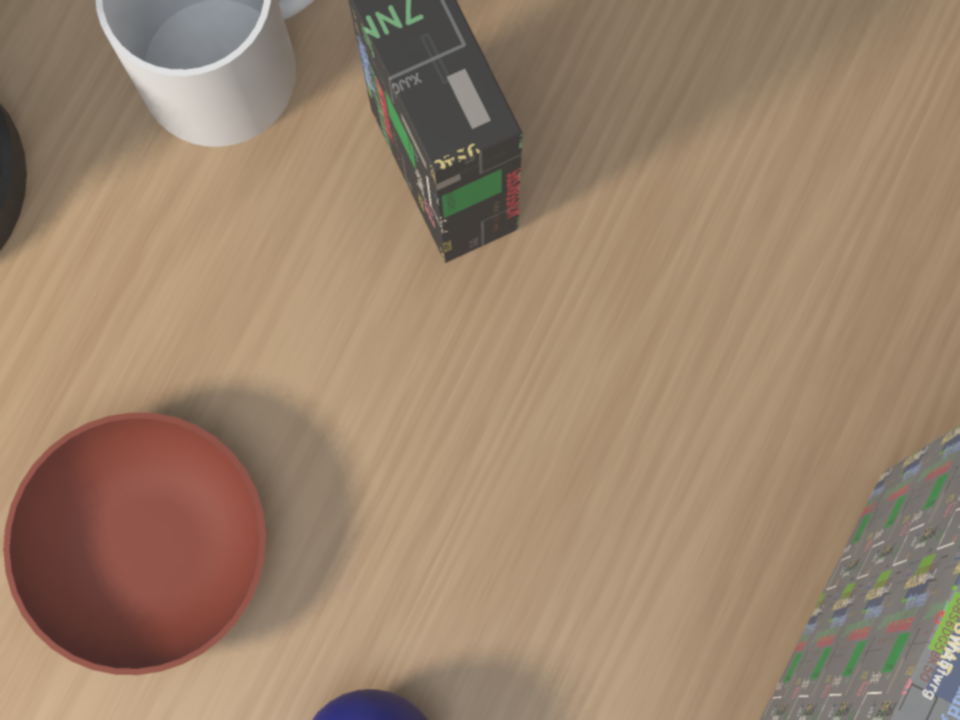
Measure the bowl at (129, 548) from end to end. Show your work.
Actual span ≈ 12.5 cm
Opposite edges: (40, 638), (228, 450)
Apparent span = √((228 − 40)² + (638 − 450)²) = 266 px
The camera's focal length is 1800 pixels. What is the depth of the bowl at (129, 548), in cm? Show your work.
Depth = focal length × actual span ÷ apparent span = 1800 × 12.5 ÷ 266 = 84.6 cm
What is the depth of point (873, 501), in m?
0.880
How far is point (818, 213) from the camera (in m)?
0.929
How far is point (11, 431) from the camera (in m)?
0.912
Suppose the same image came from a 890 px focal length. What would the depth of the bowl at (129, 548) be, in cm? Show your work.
Depth = focal length × actual span ÷ apparent span = 890 × 12.5 ÷ 266 = 41.8 cm
